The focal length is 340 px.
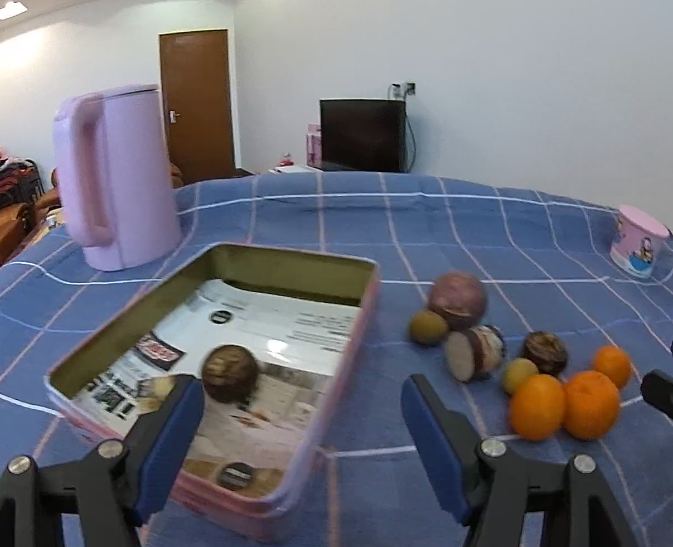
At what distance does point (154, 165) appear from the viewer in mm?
339

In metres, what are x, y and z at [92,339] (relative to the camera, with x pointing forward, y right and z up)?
(0.164, -0.146, -0.038)

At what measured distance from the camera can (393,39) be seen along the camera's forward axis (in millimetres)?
1552

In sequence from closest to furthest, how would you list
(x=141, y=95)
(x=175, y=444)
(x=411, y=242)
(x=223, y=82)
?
1. (x=175, y=444)
2. (x=141, y=95)
3. (x=411, y=242)
4. (x=223, y=82)

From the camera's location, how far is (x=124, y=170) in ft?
0.997

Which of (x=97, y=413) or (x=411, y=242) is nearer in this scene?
(x=97, y=413)

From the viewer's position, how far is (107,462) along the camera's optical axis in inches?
2.22

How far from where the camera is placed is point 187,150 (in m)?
3.741

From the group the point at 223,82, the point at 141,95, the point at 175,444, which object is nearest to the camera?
the point at 175,444

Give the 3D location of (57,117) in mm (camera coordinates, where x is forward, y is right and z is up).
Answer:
(211, -250, 150)

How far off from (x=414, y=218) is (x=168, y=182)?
0.317 m

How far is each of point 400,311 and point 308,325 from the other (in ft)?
0.257

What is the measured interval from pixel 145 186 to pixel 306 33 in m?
2.600

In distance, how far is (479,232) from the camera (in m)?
0.438

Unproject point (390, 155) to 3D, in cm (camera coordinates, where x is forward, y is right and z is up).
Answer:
(168.1, 28.4, 60.7)

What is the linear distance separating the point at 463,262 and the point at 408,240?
0.076 m

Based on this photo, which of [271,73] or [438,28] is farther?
[271,73]

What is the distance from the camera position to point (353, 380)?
0.211m

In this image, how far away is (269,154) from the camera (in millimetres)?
3337

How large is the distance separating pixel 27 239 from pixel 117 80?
98.86 inches

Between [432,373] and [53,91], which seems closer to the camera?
[432,373]

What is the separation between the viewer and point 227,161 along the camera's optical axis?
161.19 inches
